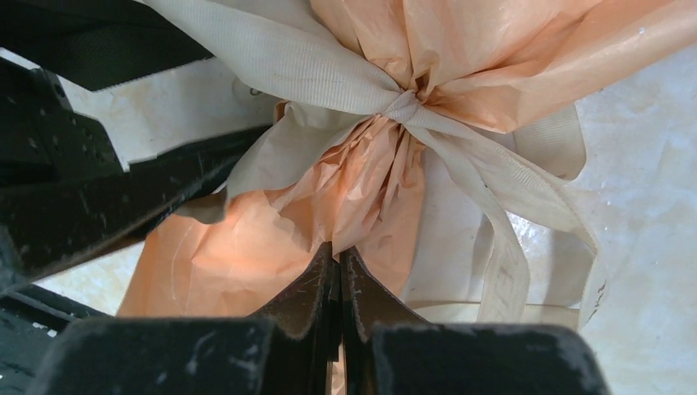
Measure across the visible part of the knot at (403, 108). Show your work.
Actual size: about 1.2 cm
Edges: (392, 120), (415, 96)
Size in pixels = sqrt((415 - 392)^2 + (120 - 96)^2) = 33 px
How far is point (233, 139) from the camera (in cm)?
15.0
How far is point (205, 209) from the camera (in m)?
0.153
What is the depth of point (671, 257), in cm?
15.0
